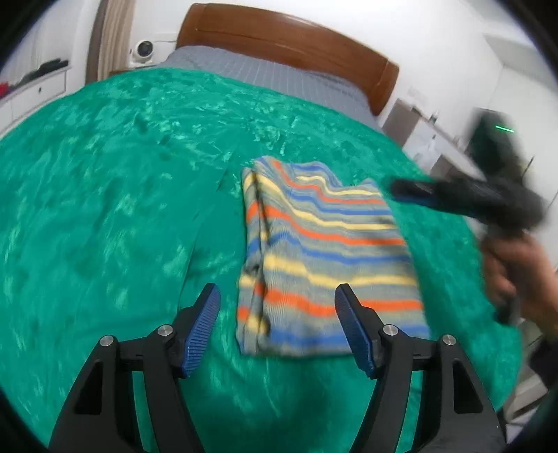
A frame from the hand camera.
Need depth of the spot at pixel (310, 330) from the camera.
0.156 meters

Work out how far the green plush blanket near (104, 194) is from the camera's viewpoint.
0.182 meters

So how far away from us is the spot at pixel (339, 121) in this picture?
0.775 meters

Can you measure the spot at pixel (310, 330) to the green plush blanket near (104, 194)?
0.252 meters

which one closer to camera, the spot at pixel (100, 206) or the spot at pixel (379, 83)?
the spot at pixel (100, 206)

I'm trying to tell which is farther from the camera, the spot at pixel (274, 276) or the spot at pixel (232, 366).
the spot at pixel (274, 276)

